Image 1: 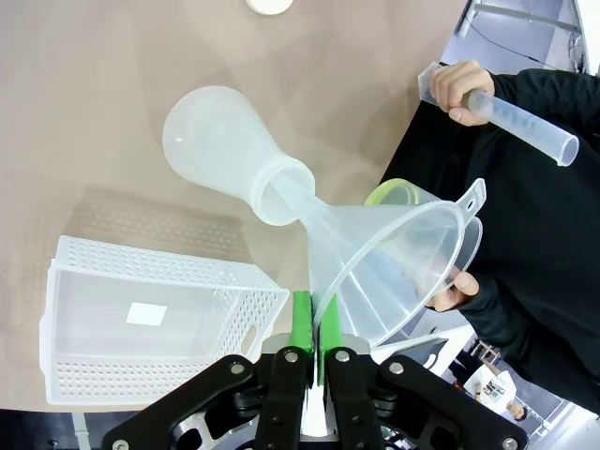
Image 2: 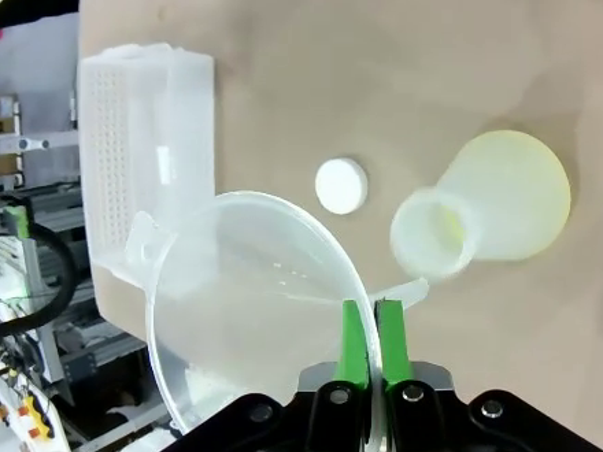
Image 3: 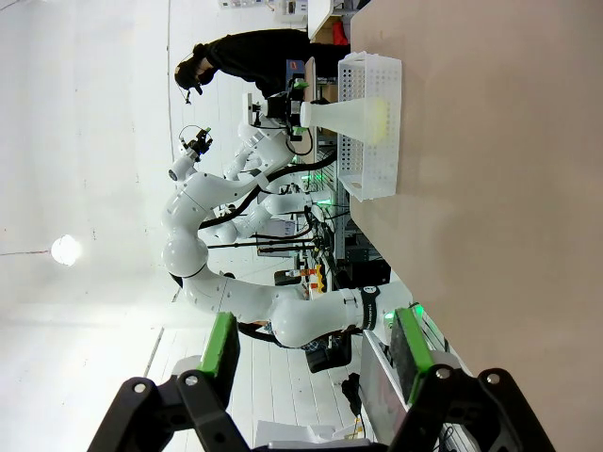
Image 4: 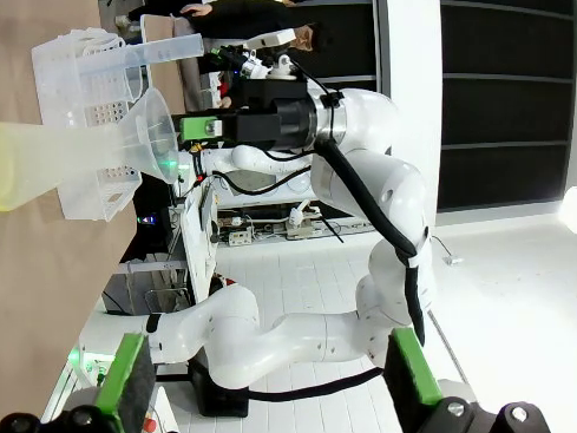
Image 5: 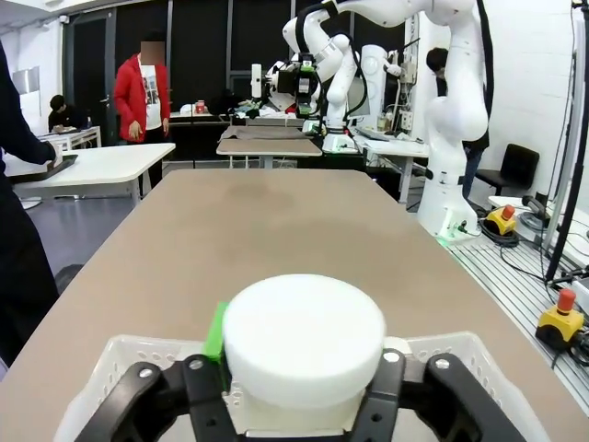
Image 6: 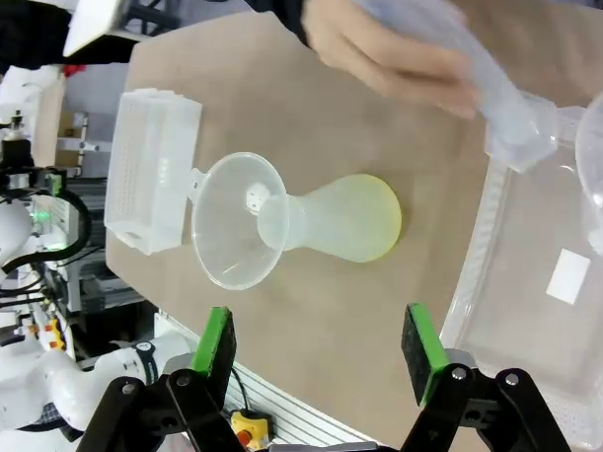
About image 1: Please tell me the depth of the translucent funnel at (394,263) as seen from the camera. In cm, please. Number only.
18.1

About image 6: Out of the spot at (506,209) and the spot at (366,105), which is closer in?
spot at (506,209)

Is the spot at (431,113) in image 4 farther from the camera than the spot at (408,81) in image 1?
yes

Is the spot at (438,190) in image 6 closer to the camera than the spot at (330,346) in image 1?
no

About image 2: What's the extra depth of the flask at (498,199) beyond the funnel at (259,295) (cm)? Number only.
6.9

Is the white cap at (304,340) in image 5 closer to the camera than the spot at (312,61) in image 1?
yes

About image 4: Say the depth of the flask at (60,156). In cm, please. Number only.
38.6

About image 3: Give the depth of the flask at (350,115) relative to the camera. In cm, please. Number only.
63.0

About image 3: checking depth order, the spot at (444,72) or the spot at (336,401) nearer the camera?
spot at (444,72)

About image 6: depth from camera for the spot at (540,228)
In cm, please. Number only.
31.0

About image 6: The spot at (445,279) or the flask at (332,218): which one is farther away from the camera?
spot at (445,279)

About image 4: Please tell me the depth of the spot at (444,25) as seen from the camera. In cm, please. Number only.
427.7

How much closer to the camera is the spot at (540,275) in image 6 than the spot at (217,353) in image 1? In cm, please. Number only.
19.7

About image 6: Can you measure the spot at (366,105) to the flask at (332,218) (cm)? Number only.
18.5

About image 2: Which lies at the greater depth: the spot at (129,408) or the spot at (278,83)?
spot at (129,408)

